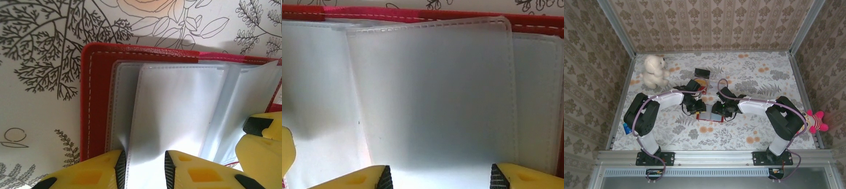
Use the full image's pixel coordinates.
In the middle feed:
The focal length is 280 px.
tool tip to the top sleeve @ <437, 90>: 1.1 inches
